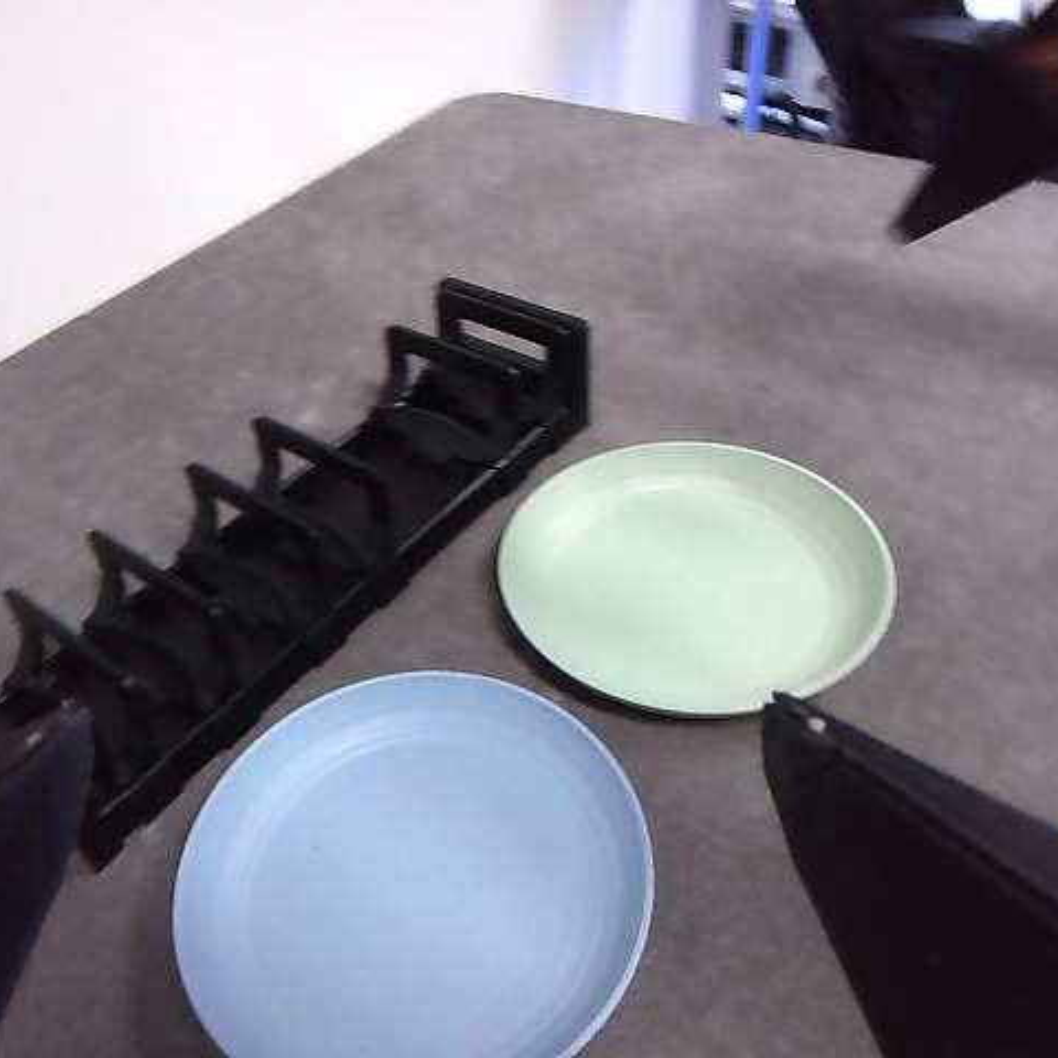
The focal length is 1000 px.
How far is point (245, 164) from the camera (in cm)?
92.7
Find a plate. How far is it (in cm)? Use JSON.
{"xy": [415, 876], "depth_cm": 43.4}
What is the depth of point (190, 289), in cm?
85.1
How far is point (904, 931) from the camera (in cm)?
10.2
